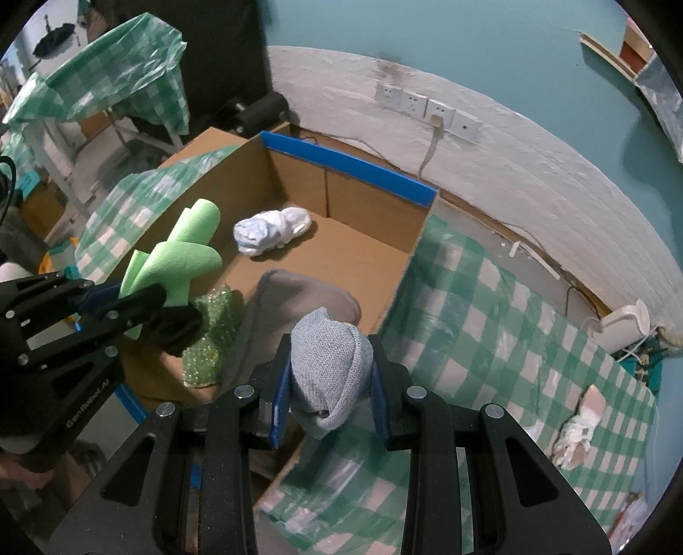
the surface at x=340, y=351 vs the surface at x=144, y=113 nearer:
The surface at x=340, y=351.
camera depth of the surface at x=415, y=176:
86.5cm.
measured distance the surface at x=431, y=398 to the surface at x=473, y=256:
27.1cm.
